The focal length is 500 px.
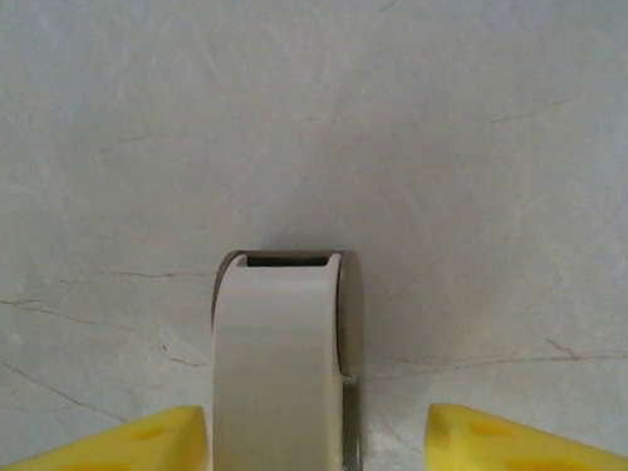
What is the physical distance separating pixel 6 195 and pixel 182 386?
6.9cm

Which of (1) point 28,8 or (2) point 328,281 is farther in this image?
(1) point 28,8

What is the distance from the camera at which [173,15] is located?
0.374 ft

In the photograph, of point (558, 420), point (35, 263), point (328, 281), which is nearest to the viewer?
point (328, 281)

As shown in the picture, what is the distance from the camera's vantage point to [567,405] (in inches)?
4.31

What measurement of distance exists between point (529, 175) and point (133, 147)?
0.09 m

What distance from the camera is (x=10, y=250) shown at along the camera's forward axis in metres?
0.13

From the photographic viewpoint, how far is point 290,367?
85 mm

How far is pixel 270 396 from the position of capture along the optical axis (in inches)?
3.33

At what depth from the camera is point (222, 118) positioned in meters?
0.12

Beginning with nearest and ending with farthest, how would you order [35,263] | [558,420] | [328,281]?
[328,281]
[558,420]
[35,263]

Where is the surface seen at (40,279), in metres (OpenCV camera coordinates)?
(-0.074, 0.012, 0.132)

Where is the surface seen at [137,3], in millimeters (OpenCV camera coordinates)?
(-41, -54, 115)

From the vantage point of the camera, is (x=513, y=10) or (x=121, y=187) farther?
(x=121, y=187)

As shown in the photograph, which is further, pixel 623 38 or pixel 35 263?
pixel 35 263

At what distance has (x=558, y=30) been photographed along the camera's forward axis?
99 mm

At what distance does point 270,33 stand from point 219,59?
1.3 centimetres

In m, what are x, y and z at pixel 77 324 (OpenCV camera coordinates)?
(-0.064, 0.024, 0.132)

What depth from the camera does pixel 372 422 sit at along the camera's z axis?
11.9cm

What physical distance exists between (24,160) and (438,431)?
11.9 cm

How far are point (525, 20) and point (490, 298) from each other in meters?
0.06

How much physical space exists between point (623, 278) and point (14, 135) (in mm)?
149

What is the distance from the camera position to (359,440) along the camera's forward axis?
0.12 meters
